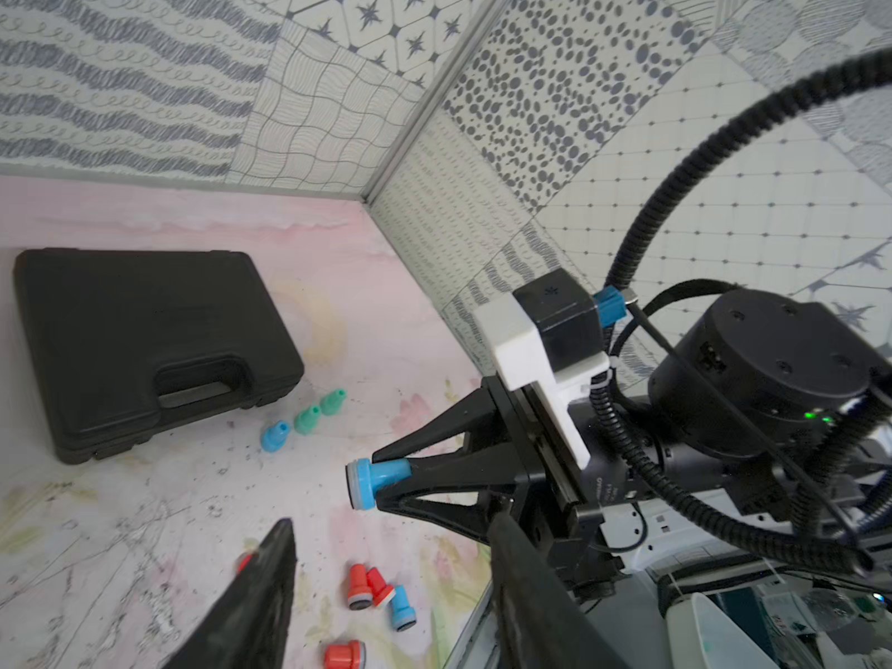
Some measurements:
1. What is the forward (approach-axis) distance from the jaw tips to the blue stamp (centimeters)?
The blue stamp: 8.8 cm.
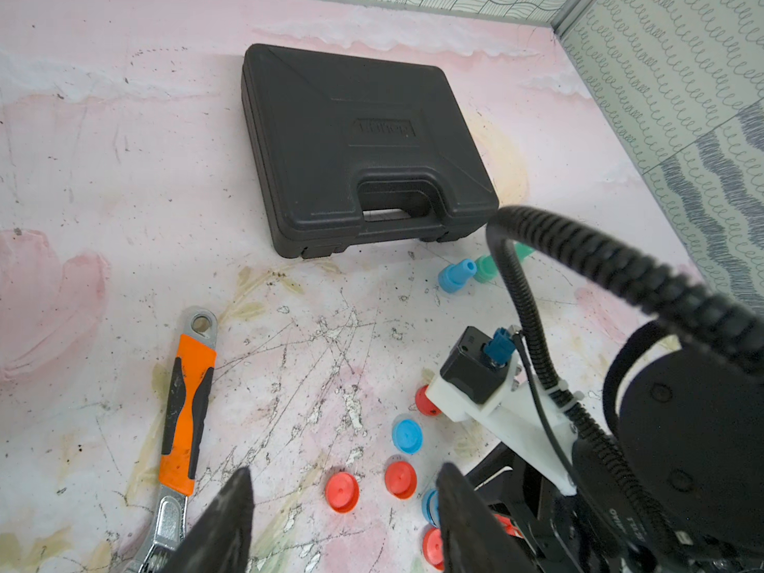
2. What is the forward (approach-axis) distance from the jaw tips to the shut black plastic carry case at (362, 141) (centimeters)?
The shut black plastic carry case: 28.2 cm.
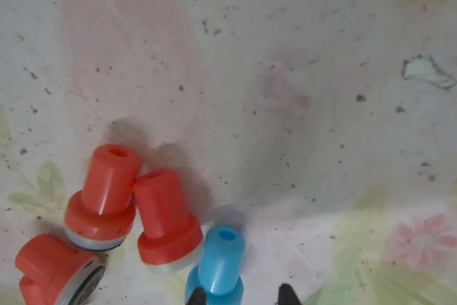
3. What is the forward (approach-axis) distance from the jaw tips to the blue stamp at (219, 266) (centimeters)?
The blue stamp at (219, 266): 1.6 cm.
